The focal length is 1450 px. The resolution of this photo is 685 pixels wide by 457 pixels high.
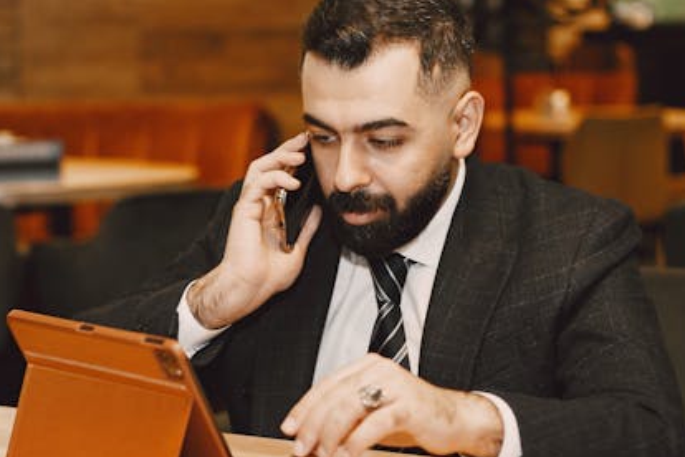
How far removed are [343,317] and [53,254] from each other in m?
2.49

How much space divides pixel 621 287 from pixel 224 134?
5.04 m

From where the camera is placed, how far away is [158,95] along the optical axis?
26.3 feet

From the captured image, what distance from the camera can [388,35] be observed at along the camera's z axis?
1.90 meters

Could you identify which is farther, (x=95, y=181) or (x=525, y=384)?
(x=95, y=181)

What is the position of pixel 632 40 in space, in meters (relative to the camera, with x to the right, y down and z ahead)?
(2.35, -1.52, 11.89)

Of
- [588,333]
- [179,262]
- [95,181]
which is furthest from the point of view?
[95,181]

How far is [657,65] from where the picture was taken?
1161 centimetres

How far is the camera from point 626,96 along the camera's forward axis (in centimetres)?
1070

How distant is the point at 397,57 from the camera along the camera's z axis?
1.90 metres

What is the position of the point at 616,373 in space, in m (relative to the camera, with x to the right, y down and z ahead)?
(0.34, 0.18, 1.80)

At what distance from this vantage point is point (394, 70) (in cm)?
189

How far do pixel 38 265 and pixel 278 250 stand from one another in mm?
2596

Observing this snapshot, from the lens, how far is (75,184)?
4.68 m

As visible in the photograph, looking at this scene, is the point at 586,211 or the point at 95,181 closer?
the point at 586,211

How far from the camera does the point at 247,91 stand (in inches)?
306

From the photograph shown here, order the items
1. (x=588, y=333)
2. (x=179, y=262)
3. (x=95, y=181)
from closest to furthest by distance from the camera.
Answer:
(x=588, y=333) < (x=179, y=262) < (x=95, y=181)

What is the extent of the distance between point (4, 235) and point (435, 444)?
2.98m

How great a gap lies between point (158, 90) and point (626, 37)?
5.18 meters

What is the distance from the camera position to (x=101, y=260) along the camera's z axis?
14.1 ft

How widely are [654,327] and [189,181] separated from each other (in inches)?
134

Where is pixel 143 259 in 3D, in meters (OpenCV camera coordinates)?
(-0.58, 0.09, 4.24)

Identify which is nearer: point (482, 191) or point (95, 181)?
point (482, 191)
